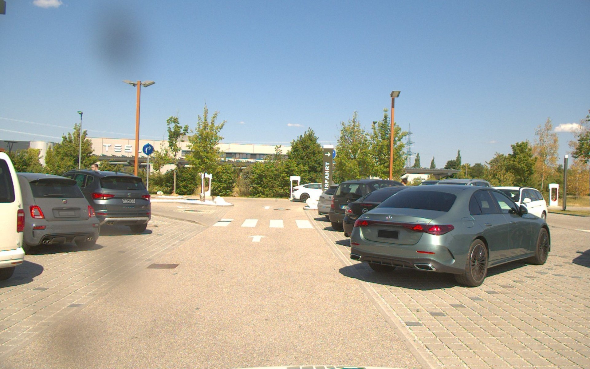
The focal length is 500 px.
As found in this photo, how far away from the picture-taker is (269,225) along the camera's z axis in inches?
680

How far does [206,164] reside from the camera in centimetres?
2727

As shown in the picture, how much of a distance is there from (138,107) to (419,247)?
68.0 ft

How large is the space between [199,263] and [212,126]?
18.6 metres

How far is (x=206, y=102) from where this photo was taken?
27.6m

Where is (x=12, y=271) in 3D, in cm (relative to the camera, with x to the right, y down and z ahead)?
(-408, 121, 705)

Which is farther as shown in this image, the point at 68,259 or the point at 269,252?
the point at 269,252

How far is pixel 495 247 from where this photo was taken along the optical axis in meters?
7.98

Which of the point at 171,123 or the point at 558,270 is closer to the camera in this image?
the point at 558,270

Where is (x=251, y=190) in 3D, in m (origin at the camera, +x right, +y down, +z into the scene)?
(-4.11, 0.69, 41.86)

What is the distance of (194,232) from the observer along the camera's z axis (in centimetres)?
1495

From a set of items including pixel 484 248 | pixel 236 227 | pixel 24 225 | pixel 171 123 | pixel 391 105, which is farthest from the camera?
pixel 171 123

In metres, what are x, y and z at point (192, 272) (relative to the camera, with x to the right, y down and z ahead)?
(-1.78, 1.44, 8.25)

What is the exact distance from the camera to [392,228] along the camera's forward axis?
752 cm

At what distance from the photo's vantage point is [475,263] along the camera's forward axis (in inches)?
288

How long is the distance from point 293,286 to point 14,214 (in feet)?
13.0

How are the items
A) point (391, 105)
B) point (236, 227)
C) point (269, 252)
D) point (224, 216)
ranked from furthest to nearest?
1. point (391, 105)
2. point (224, 216)
3. point (236, 227)
4. point (269, 252)

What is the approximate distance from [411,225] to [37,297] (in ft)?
16.9

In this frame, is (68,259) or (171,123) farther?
(171,123)

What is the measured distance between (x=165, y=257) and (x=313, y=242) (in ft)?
13.3

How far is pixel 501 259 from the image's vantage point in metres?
8.21

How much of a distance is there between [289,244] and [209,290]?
5275mm

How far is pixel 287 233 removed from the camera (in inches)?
576
